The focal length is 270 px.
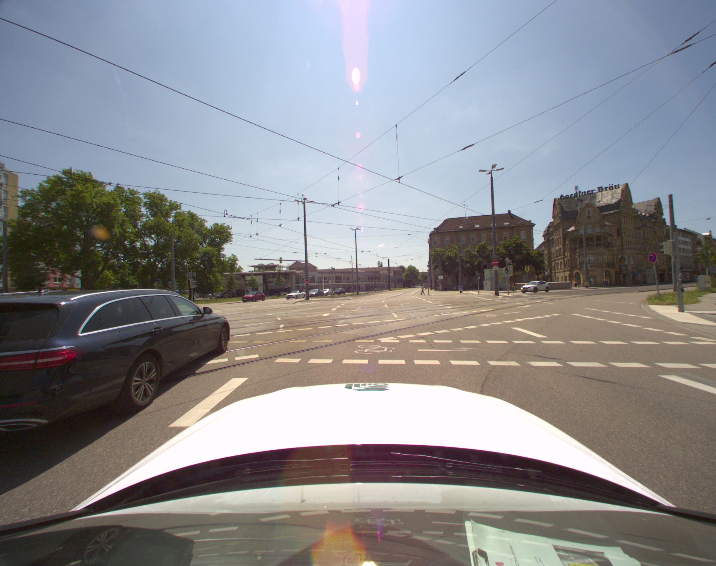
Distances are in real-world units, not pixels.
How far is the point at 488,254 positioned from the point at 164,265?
243 ft

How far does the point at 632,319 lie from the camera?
1018cm

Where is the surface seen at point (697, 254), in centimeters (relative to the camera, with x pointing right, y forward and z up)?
(3469, 2779, 273)

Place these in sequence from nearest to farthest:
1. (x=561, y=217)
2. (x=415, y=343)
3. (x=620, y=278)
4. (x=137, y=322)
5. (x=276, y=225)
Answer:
(x=137, y=322) < (x=415, y=343) < (x=276, y=225) < (x=620, y=278) < (x=561, y=217)

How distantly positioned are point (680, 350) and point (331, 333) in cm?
818

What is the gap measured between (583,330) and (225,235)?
64535 mm

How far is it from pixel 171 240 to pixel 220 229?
14.6 meters

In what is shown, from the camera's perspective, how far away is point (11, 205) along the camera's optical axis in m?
44.9

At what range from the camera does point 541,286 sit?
1405 inches

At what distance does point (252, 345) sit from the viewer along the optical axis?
7.03 metres

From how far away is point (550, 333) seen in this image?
308 inches

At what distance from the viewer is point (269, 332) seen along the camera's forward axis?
887cm

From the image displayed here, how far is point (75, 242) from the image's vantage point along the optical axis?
125 ft

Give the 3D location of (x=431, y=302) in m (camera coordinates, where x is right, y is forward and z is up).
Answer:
(5.71, 22.48, -1.72)

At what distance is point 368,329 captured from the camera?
9013mm

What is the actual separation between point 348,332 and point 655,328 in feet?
31.0

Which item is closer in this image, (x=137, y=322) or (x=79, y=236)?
(x=137, y=322)

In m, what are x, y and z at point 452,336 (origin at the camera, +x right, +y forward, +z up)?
(2.55, 7.60, -1.54)

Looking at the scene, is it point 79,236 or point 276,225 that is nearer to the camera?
point 276,225

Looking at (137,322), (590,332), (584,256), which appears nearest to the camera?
(137,322)

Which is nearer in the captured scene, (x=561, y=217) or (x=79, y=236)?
(x=79, y=236)

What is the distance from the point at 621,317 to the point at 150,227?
182 ft

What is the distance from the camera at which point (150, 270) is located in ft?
161
